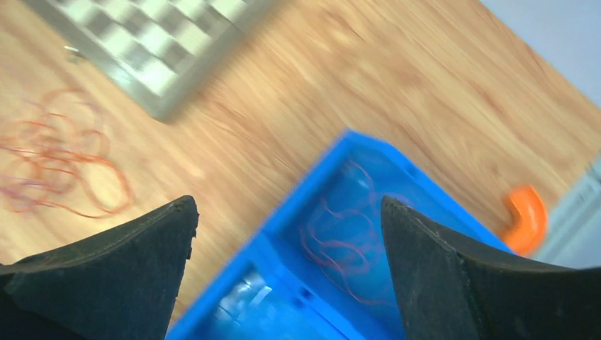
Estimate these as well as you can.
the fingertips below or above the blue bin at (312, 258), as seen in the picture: above
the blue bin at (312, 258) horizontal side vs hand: right
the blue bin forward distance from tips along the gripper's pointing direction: 67 mm
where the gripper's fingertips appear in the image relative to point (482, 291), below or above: above
